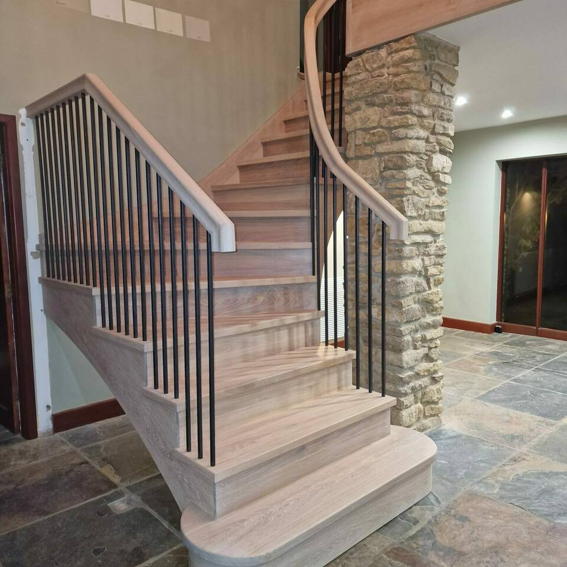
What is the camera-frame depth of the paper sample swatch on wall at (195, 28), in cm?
362.7
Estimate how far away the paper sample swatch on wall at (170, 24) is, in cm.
346.3
